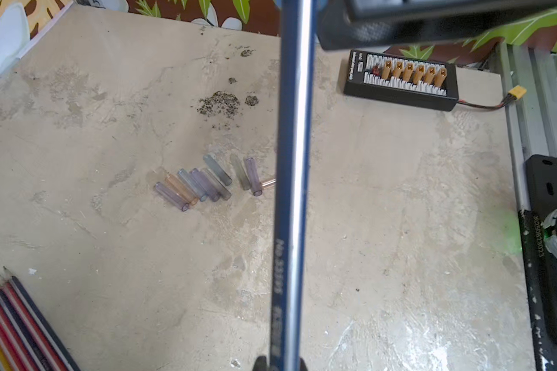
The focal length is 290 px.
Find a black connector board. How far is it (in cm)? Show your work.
Pixel: (376, 72)
Edge pixels: (347, 71), (457, 89)
Size in the image = sqrt((457 - 347)**2 + (89 - 71)**2) = 111 px
Real size ~ 14.2 cm
Distance from the camera = focal length * real size / size in the image = 290 * 14.2 / 111 = 37.1 cm
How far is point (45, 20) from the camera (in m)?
0.510
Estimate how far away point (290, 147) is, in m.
0.057
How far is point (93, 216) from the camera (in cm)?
32.0
